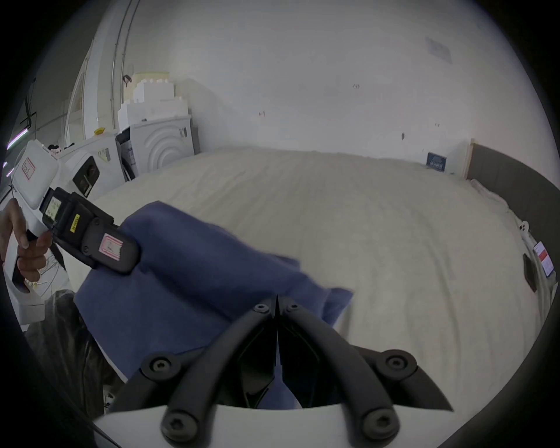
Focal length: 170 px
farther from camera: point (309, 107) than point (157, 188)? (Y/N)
Y
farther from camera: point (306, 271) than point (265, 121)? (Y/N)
N
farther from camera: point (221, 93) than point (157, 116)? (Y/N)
Y
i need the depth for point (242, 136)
1125 millimetres
